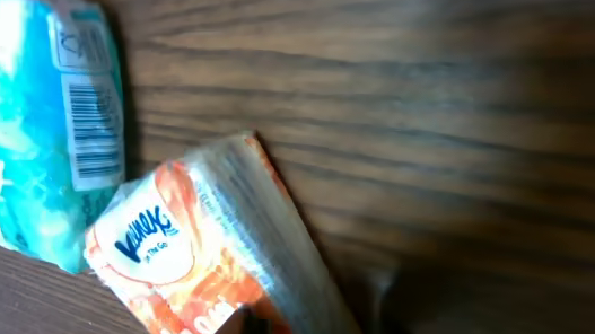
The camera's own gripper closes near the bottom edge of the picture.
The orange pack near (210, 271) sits 3 centimetres from the gripper's fingertips.
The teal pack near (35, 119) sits 9 centimetres from the gripper's fingertips.
